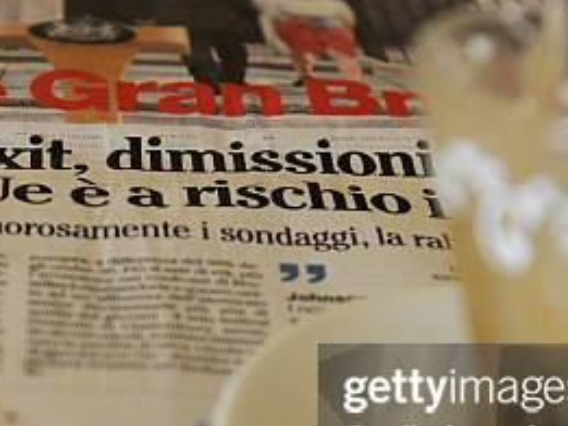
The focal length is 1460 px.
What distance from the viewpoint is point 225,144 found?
1.55 feet

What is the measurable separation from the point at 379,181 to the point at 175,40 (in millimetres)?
123

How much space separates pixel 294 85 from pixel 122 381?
0.19m

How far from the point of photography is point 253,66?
53cm

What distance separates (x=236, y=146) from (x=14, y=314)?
0.40 ft

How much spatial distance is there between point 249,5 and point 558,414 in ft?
0.94

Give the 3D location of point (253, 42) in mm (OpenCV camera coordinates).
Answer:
(-11, -64, 547)

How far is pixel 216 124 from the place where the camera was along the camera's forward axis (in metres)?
0.49

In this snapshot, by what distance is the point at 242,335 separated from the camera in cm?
38

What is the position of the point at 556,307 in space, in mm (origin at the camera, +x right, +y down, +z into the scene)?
(55, 19, 301)

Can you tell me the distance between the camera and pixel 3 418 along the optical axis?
0.34m

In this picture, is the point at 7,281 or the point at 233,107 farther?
the point at 233,107

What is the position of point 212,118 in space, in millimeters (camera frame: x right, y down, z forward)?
(-24, -32, 490)

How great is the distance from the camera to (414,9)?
0.58 metres

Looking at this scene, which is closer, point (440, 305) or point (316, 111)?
point (440, 305)

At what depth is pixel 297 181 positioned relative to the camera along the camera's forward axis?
454mm

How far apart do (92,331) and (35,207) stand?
6cm

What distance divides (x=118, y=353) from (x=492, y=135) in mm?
126

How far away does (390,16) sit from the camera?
0.58 metres

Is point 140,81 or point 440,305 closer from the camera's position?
point 440,305

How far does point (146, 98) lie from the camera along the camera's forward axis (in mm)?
499
